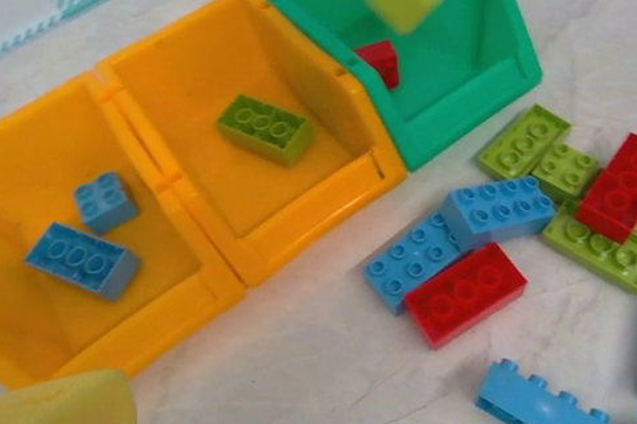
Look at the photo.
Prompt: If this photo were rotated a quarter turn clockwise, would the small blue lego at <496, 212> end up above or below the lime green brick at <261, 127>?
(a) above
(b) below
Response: (b)

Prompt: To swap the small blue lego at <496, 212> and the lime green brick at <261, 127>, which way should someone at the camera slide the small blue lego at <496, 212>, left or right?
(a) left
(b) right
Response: (a)

